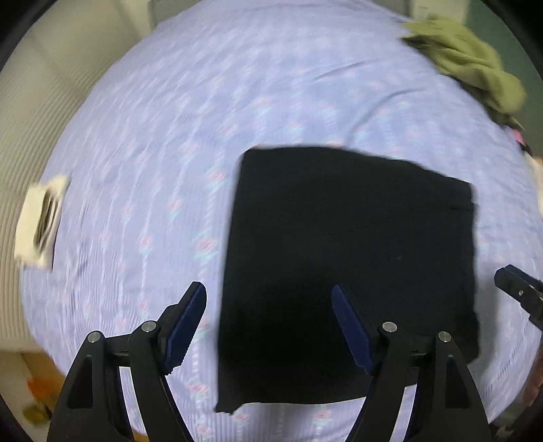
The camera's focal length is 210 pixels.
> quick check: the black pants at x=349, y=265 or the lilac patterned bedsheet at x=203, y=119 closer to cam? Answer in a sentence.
Looking at the black pants at x=349, y=265 and the lilac patterned bedsheet at x=203, y=119, what sits nearer the lens is the black pants.
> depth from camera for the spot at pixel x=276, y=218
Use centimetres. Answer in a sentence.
Along the camera's viewing axis, the spot at pixel x=276, y=218 is 21.3 cm out.
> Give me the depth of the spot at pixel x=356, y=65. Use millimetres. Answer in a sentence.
The camera is separated from the spot at pixel x=356, y=65 by 305 mm.
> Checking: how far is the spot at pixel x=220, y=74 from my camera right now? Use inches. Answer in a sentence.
The camera is separated from the spot at pixel x=220, y=74 by 12.9 in.
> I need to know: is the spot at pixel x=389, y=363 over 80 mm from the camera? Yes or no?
no
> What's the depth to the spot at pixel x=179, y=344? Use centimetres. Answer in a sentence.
The camera is separated from the spot at pixel x=179, y=344 by 7.2 cm.
